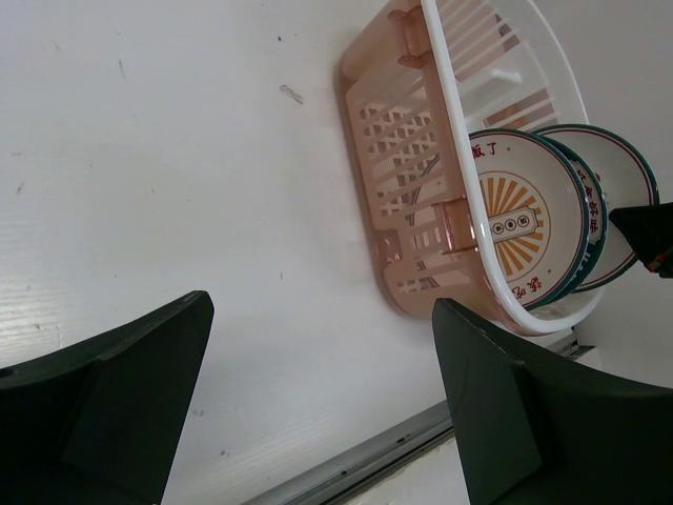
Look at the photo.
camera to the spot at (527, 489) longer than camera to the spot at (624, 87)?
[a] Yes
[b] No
b
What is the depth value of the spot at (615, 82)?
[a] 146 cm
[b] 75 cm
b
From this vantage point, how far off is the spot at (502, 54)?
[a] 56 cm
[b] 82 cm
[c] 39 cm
a
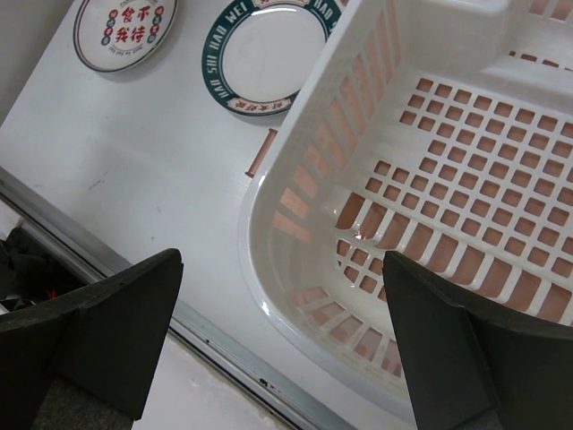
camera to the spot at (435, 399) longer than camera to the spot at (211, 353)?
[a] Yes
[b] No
b
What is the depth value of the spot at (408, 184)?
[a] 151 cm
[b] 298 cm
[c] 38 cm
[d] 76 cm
c
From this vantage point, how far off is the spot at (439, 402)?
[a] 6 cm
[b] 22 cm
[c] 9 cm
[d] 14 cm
c
